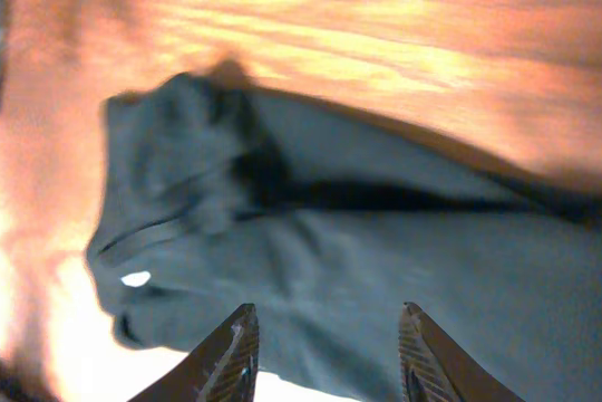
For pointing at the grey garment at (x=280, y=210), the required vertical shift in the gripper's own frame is down.
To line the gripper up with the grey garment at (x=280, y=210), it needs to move 0.030 m left.
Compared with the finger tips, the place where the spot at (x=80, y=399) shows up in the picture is lower.
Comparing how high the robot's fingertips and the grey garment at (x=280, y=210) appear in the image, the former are lower.
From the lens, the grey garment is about 0.228 m away.
